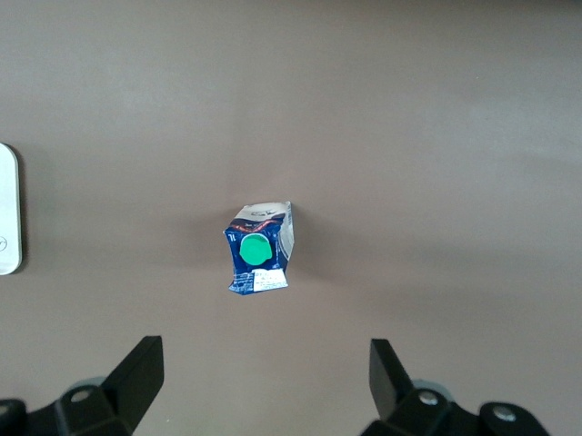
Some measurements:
- Left of the end effector or right of it, where's the green cap at (255, 252)?
A) left
B) right
- A)
- Forward gap along the approach axis between gripper tips and the green cap at (255, 252)?
A) 21.5cm
B) 43.4cm
C) 87.4cm
D) 10.7cm
- A)
